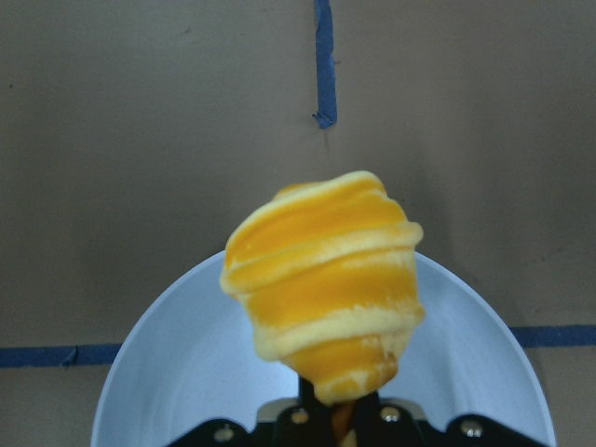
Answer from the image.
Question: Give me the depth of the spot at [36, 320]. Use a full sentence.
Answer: From the look of it, the spot at [36, 320] is 0.226 metres from the camera.

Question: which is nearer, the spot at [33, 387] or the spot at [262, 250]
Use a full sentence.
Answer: Between the spot at [33, 387] and the spot at [262, 250], the one that comes first in depth is the spot at [262, 250].

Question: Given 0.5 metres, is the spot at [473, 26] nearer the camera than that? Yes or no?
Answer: Yes

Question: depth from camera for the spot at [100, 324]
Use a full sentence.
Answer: The depth of the spot at [100, 324] is 0.225 metres.

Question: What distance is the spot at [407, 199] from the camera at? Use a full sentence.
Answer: The spot at [407, 199] is at a depth of 0.225 metres.

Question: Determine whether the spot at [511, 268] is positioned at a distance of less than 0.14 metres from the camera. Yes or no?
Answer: No

